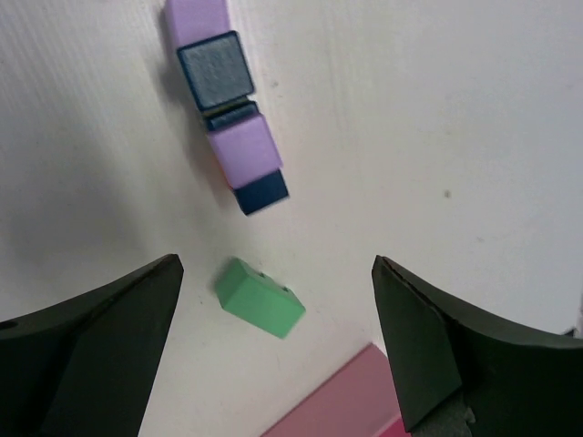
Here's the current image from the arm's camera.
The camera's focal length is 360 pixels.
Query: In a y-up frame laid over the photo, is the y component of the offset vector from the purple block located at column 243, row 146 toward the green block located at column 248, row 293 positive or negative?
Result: negative
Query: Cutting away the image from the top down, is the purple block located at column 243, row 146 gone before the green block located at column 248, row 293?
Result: yes
